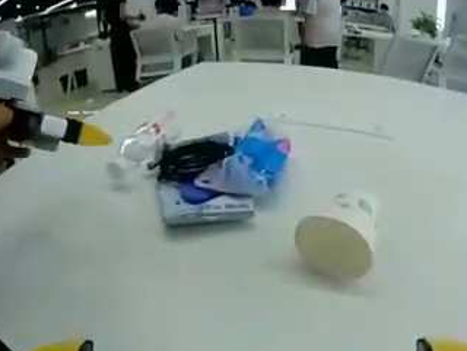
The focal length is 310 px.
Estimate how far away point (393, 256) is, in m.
0.301
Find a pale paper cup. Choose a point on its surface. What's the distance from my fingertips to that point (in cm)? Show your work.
Where the fingertips would meet: pixel (278, 337), depth ≈ 12.8 cm
Pale paper cup: pixel (333, 239), depth ≈ 26.4 cm
Forward = object depth − fingertip depth = 26.4 − 12.8 = 13.6 cm
Right of the fingertips ≈ 5.9 cm
Down from the fingertips ≈ -3.1 cm
Distance = √(forward² + right² + down²) = √(13.6² + 5.9² + (-3.1)²) = 15.1 cm
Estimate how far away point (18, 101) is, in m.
0.245
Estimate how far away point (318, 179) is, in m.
0.425
